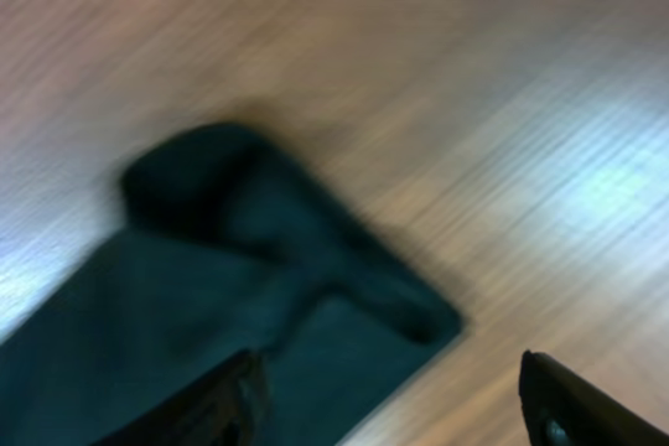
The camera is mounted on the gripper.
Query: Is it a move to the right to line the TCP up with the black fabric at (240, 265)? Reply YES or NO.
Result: NO
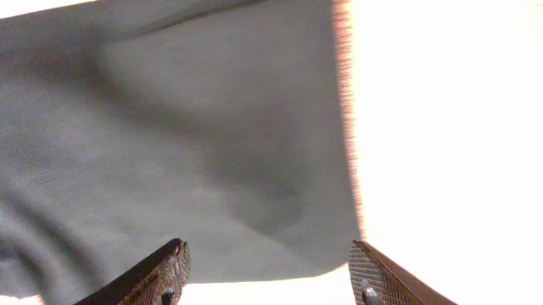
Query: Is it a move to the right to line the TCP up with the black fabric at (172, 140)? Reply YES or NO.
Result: NO
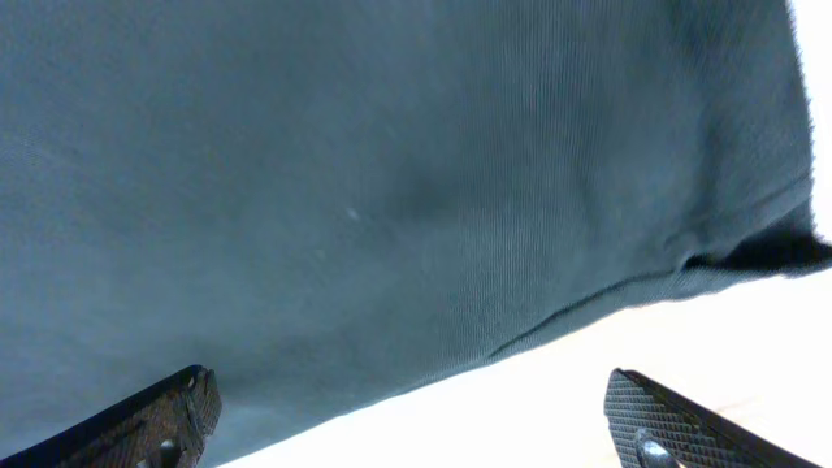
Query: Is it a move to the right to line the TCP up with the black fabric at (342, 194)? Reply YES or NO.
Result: NO
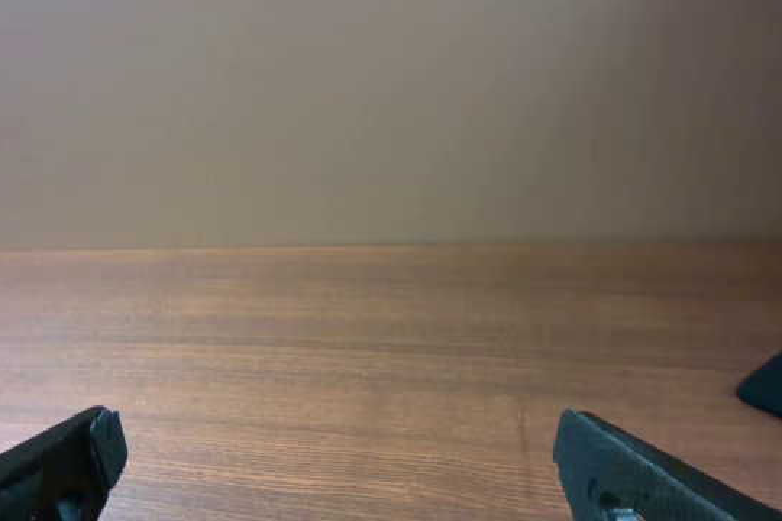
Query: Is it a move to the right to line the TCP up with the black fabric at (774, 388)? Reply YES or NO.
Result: YES
